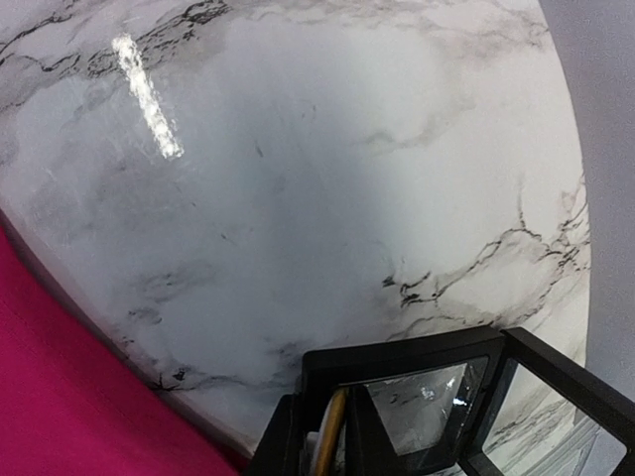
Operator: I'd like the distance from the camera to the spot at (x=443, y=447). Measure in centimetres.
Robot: around 12.0 cm
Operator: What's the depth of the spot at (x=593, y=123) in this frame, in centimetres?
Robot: around 9.7 cm
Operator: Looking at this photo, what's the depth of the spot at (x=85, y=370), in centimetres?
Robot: around 7.6 cm
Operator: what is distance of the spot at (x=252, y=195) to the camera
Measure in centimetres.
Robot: around 7.8 cm
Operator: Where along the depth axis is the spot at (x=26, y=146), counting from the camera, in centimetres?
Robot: around 6.2 cm
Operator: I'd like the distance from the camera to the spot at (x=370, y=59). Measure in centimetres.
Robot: around 7.5 cm
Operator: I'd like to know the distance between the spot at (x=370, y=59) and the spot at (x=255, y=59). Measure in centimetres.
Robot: around 2.8 cm
